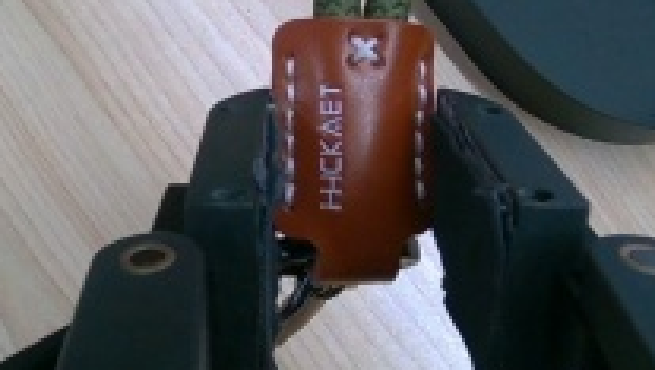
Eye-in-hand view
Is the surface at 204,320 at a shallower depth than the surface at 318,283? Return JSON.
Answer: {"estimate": true}
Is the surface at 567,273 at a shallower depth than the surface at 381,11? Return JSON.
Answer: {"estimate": true}
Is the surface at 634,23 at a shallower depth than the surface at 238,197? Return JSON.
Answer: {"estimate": false}
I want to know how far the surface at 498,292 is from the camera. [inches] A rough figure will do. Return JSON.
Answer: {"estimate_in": 3}
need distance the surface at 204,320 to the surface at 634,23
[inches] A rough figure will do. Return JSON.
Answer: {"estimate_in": 11}
